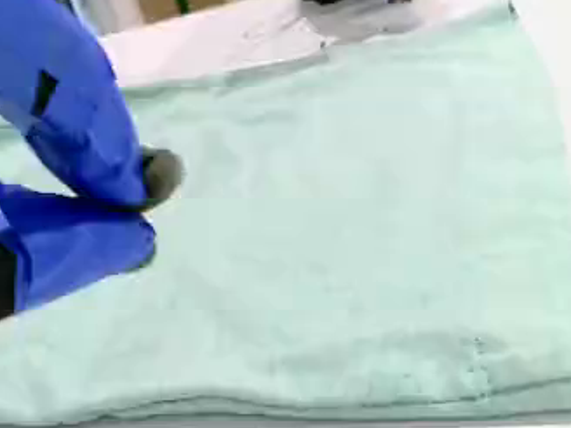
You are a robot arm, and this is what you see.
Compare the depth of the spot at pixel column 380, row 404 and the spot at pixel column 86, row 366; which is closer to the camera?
The spot at pixel column 380, row 404.

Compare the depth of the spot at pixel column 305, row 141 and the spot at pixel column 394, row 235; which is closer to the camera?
The spot at pixel column 394, row 235.

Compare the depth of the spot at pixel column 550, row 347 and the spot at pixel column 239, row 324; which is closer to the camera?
The spot at pixel column 550, row 347.

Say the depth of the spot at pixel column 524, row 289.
Roughly 16.0 cm.

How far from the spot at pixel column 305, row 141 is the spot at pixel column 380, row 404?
Roughly 15.5 cm.

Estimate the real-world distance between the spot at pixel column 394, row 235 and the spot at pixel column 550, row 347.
Roughly 6.1 cm.

